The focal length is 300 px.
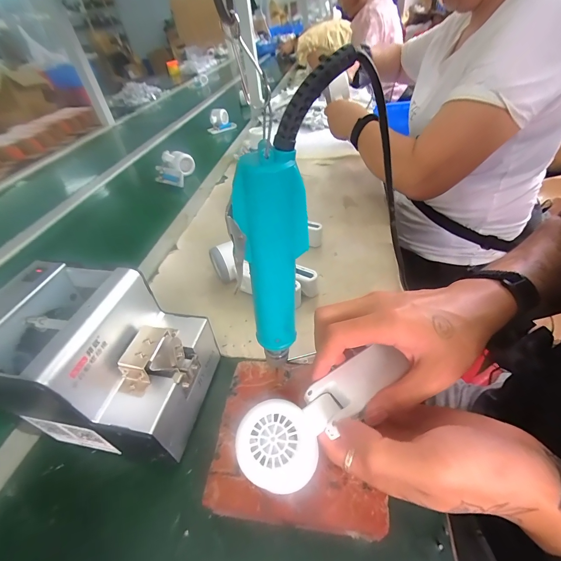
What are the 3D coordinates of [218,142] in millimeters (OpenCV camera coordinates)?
(-239, -534, 1151)

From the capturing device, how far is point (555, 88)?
420 mm

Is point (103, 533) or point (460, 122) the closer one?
point (103, 533)

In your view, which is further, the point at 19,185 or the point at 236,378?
the point at 19,185

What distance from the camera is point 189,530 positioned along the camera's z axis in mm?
254

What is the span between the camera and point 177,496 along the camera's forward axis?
273 mm

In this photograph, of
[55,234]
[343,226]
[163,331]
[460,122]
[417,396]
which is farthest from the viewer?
[55,234]

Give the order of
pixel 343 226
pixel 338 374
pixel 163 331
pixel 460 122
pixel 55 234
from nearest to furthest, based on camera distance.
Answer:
pixel 338 374
pixel 163 331
pixel 460 122
pixel 343 226
pixel 55 234

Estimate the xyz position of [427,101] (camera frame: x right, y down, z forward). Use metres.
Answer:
(0.277, -0.337, 0.559)

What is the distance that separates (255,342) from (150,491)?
0.183 m

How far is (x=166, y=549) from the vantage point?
246mm

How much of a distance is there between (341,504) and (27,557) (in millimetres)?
265

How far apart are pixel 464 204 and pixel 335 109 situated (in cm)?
33.5

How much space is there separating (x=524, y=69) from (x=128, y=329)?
597 millimetres

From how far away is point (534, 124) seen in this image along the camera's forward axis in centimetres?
45.9

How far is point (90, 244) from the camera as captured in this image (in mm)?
1028

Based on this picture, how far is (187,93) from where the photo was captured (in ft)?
6.585

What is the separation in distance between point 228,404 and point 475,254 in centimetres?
60.1

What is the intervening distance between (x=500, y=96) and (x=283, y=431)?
0.517 metres

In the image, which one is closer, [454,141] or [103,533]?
[103,533]

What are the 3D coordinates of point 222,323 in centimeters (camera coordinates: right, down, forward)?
(-8.2, 6.0, 41.4)

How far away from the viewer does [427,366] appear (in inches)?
8.77

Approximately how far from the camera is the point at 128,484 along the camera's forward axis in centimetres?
28.6
